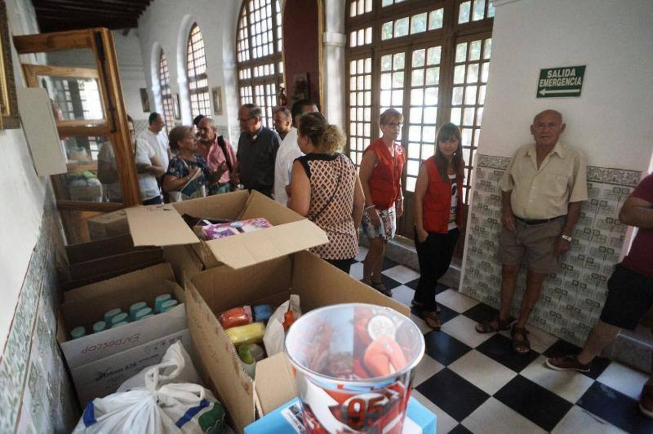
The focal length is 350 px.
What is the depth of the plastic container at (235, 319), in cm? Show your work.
Edge pixels: (218, 321), (252, 312)
Real span ≈ 12.2 cm
Span in the image = √((252 − 218)² + (321 − 312)²) = 35 px
Depth = focal length × real span / span in the image = 350 × 12.2 / 35 = 122.0 cm
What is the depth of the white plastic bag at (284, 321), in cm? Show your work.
Edge pixels: (298, 295), (267, 356)
Real span ≈ 21.6 cm
Span in the image = √((298 − 267)² + (356 − 295)²) = 68 px
Depth = focal length × real span / span in the image = 350 × 21.6 / 68 = 111.2 cm
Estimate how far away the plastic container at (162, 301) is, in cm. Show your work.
Edge pixels: (169, 294), (154, 311)
Real span ≈ 9.6 cm
Span in the image = √((169 − 154)² + (311 − 294)²) = 23 px
Depth = focal length × real span / span in the image = 350 × 9.6 / 23 = 146.1 cm
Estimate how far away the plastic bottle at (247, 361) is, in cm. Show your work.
Edge pixels: (241, 345), (253, 378)
Real span ≈ 10.6 cm
Span in the image = √((253 − 241)² + (378 − 345)²) = 35 px
Depth = focal length × real span / span in the image = 350 × 10.6 / 35 = 106.0 cm
